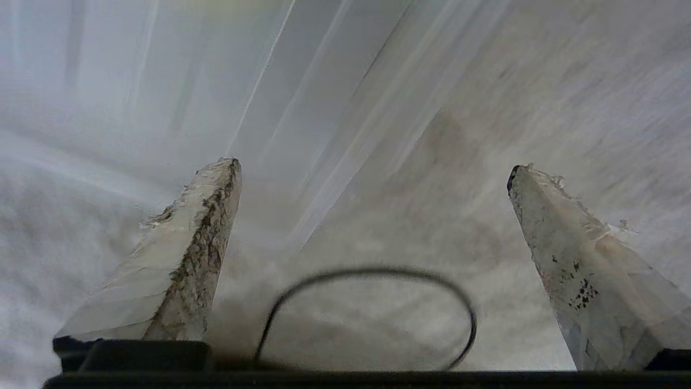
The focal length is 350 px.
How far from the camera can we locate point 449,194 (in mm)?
252

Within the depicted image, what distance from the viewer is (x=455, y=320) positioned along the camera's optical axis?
370 millimetres

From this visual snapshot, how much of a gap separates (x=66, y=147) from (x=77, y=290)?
20.7 centimetres

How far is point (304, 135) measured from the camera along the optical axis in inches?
8.71

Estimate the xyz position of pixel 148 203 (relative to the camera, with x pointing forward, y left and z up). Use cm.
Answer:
(27.2, 15.6, -0.6)

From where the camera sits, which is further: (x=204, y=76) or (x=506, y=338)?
(x=506, y=338)

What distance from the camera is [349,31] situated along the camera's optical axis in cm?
17.8

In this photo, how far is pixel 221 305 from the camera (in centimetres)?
37.7

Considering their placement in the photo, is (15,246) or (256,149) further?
(15,246)

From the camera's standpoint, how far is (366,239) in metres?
0.291

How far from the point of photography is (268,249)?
1.007 feet

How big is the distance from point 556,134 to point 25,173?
36.6 centimetres

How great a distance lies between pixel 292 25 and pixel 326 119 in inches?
2.20

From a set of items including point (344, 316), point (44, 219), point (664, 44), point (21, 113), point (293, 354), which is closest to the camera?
point (664, 44)

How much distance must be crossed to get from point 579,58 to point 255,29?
0.557 ft

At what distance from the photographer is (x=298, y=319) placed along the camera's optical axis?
1.276 feet

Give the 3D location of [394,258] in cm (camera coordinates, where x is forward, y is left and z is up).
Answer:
(30.6, -4.2, -5.5)

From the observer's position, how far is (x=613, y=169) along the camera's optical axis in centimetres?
22.7

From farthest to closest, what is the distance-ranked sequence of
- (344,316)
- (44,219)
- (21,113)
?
(344,316) > (44,219) > (21,113)

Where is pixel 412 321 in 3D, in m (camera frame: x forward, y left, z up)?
(0.377, -0.071, -0.136)

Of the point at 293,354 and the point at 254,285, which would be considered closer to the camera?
the point at 254,285

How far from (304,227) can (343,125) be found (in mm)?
101

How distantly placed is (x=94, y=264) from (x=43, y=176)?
113 mm
